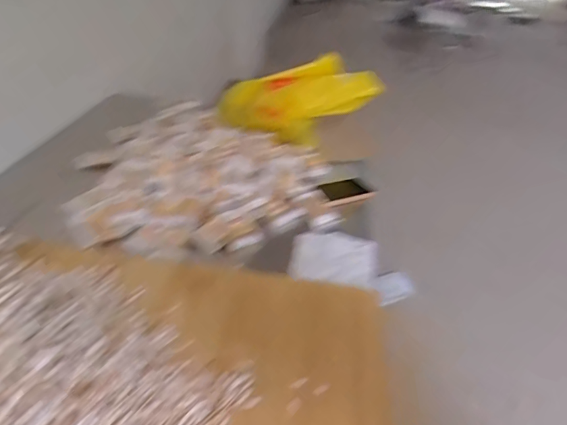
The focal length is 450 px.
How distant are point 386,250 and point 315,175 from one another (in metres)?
0.597

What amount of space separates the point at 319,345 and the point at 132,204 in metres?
0.462

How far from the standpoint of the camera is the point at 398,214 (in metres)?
1.491

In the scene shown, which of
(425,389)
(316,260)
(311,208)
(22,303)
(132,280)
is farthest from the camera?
(425,389)

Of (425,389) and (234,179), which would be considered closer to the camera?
(234,179)

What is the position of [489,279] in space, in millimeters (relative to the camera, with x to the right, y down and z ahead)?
(672, 218, 1471)

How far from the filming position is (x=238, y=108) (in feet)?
4.013

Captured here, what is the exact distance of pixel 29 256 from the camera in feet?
2.058

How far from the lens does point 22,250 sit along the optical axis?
24.58 inches

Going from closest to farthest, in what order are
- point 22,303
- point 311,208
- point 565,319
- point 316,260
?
point 22,303 < point 316,260 < point 311,208 < point 565,319

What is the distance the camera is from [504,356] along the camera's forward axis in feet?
4.838

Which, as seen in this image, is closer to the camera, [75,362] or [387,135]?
[75,362]

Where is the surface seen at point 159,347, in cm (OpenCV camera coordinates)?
(-14.5, 15.7, 52.7)

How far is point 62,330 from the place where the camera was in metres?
0.402

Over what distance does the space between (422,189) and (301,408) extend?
3.377 ft

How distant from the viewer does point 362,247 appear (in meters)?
0.853

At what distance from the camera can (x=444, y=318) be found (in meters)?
1.518

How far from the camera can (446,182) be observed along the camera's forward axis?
1339 millimetres

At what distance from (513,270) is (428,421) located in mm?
623

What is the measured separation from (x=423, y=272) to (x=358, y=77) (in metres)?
0.720

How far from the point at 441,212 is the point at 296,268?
0.753 m

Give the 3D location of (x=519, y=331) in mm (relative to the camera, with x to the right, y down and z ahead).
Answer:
(757, 382, 1450)

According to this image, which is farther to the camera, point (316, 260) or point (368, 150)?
point (368, 150)
